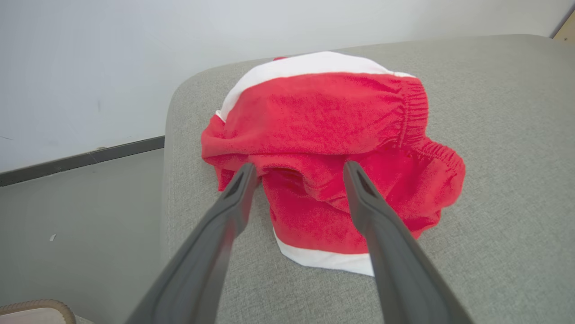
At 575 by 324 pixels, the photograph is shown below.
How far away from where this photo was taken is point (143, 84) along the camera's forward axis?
0.556 metres

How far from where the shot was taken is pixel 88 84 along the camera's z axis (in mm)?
519

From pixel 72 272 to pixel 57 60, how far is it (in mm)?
460

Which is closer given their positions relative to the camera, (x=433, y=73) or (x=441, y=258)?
(x=441, y=258)

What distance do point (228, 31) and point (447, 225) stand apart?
1.900ft

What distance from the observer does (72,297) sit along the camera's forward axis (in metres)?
0.410

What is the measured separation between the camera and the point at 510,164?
0.746 ft

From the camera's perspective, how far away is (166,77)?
0.559 meters

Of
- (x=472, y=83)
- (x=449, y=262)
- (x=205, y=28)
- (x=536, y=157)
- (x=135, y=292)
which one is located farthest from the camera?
(x=205, y=28)

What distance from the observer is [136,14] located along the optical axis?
445 millimetres

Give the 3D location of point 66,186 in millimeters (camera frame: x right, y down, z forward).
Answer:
(-574, 16, 557)

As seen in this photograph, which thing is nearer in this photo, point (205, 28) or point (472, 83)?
point (472, 83)

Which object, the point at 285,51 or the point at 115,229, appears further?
the point at 285,51

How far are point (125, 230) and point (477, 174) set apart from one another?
62.9 cm

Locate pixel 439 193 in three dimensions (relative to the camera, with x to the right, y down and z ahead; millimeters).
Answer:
(106, 9, 153)

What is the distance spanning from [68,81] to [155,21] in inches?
10.31

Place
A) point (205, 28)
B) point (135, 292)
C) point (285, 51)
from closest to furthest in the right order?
point (135, 292) < point (205, 28) < point (285, 51)

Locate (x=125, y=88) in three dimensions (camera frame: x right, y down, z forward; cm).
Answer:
(-41.2, -23.2, 55.2)

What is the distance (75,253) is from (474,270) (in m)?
0.671

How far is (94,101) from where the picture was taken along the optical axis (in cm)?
55.3

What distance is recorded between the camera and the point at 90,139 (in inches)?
24.62

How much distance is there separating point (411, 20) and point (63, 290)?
40.94 inches

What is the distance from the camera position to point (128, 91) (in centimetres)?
55.8
